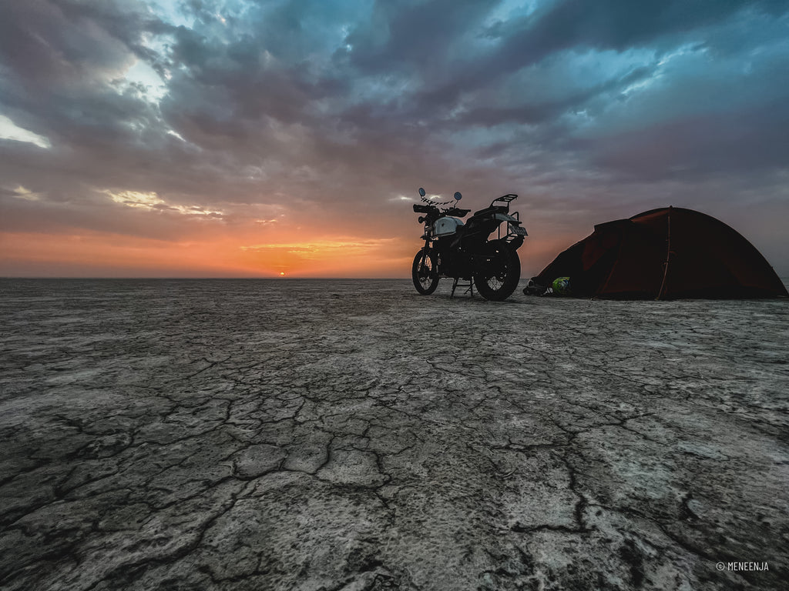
Input: Need depth of the motorcycle tire at (499, 274) from the camera. Use m.
Output: 4.79 meters.
Input: Calculate the distance from the surface at (730, 279) to the surface at (674, 265). Use m.
Output: 0.68 meters.
Input: Checking: how far is the surface at (710, 230) from my camera right now (m)?
Output: 4.87 meters.
